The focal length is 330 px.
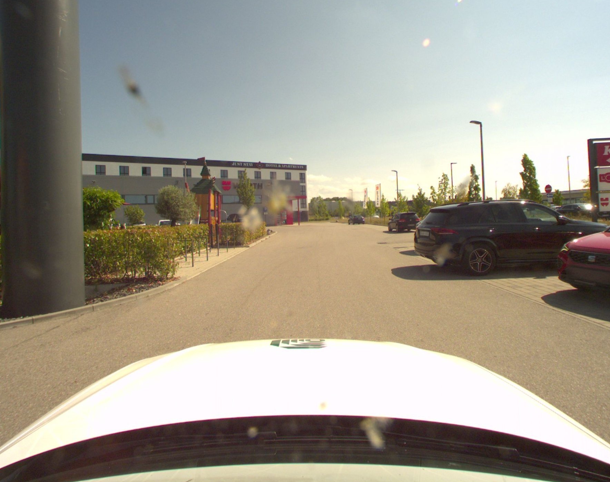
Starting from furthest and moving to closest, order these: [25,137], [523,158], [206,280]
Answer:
[523,158] → [206,280] → [25,137]

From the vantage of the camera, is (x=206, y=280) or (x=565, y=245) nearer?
(x=565, y=245)

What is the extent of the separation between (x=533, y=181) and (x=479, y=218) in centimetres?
3165

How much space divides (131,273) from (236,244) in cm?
915

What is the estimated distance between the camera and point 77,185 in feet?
19.7

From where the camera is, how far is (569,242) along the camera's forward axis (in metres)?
6.20

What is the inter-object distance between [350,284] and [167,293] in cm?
368

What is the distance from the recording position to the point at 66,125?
5807mm

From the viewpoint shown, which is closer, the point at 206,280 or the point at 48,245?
the point at 48,245

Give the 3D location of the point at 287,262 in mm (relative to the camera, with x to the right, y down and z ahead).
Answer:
(-574, 645, 10720)

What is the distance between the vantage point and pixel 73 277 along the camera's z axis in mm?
5998

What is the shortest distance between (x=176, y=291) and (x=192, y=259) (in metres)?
5.17

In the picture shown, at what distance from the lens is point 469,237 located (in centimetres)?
807

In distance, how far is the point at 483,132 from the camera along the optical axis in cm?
1748

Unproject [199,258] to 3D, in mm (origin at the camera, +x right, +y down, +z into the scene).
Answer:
(-3818, 595, 12012)

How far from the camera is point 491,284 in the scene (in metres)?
7.11

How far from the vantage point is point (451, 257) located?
26.8 ft

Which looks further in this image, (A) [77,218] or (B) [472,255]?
(B) [472,255]

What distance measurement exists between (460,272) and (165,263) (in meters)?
7.08

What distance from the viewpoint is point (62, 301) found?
589 cm

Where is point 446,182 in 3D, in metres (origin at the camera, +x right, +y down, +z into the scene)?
(13.96, -5.82, 33.27)

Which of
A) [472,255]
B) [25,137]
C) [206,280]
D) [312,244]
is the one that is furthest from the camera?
[312,244]

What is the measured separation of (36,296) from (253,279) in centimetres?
397
